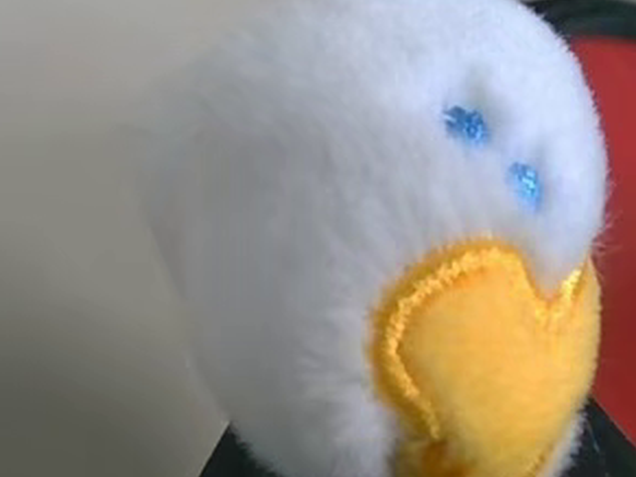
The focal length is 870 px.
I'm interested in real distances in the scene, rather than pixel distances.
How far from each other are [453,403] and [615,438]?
0.073 feet

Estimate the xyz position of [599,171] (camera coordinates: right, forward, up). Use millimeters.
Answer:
(23, 70, 5)

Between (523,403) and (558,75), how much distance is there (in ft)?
0.088

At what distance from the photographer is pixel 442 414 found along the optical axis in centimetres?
6.0

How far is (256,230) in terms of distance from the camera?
0.201ft

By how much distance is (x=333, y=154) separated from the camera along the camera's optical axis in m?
0.061

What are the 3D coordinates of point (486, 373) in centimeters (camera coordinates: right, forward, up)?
(1.2, 6.0, -0.9)

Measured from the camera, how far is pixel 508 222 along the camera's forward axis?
6.1cm

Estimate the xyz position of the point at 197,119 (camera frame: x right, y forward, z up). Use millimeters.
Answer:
(-9, 65, 9)

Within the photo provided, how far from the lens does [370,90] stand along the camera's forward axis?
0.206 feet

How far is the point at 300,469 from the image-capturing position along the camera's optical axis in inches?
2.46

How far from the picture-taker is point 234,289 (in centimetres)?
6.2

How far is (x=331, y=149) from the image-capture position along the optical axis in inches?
2.41

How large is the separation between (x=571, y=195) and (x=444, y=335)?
16mm

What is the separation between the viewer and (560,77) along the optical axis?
70 millimetres
